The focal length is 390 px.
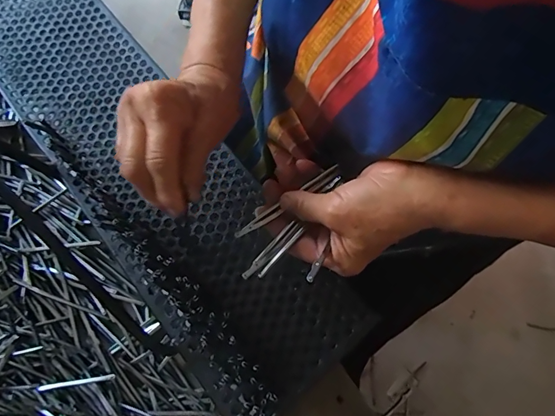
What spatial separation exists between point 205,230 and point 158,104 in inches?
5.41

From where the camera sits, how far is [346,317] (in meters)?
0.334

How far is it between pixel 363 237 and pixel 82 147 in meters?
0.287

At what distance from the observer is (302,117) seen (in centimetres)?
35.1

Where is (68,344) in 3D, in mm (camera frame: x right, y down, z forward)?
(-215, 140, 412)

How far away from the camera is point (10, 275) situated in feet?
1.367

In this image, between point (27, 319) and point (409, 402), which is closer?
point (27, 319)

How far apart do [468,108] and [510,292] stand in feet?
2.963

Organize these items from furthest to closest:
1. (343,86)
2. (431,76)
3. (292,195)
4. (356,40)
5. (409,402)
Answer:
(409,402), (292,195), (343,86), (356,40), (431,76)

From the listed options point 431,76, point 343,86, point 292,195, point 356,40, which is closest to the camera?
point 431,76

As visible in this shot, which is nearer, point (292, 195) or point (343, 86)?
point (343, 86)

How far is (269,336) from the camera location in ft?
1.080

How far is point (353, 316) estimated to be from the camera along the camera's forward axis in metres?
0.333

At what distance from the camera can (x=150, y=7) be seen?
3.857ft

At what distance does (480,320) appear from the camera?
0.923 meters

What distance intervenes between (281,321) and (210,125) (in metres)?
0.169

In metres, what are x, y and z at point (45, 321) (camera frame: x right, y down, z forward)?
(-0.245, 0.118, 0.419)

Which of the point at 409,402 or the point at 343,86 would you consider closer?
the point at 343,86

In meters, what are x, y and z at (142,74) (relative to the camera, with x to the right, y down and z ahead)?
(-0.142, -0.141, 0.405)

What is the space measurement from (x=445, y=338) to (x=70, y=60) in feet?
3.004

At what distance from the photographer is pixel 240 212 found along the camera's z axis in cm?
35.7

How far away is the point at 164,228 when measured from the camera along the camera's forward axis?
356 mm

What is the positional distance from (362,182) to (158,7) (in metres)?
1.172
